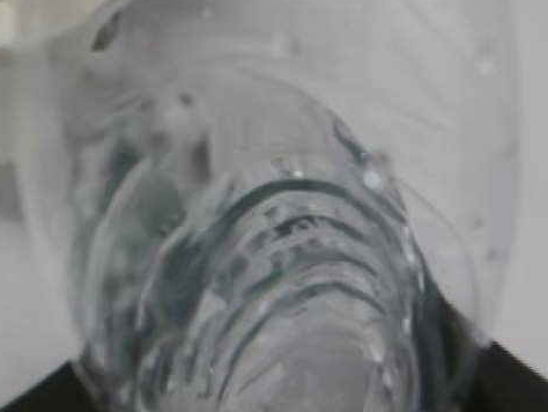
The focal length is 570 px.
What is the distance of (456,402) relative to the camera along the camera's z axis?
0.265 feet

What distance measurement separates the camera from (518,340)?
1.095ft

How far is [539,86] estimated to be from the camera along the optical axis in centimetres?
43.4

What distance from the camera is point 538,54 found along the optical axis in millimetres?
448

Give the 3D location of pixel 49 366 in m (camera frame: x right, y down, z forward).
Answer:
(-0.079, 0.056, 0.205)

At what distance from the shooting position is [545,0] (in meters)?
0.484

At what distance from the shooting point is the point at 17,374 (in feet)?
0.653

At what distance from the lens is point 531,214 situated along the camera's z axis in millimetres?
377

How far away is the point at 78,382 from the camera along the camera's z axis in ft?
0.265

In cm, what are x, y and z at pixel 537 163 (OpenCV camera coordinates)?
(18.7, -3.0, 39.9)

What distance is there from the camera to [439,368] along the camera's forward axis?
0.293 feet
